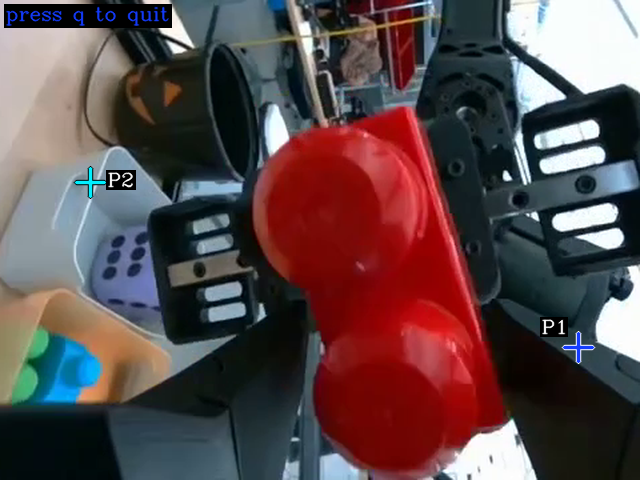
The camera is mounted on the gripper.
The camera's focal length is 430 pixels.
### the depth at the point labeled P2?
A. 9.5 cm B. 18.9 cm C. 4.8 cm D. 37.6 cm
D

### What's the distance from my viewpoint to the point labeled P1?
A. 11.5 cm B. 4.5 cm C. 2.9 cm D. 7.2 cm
D

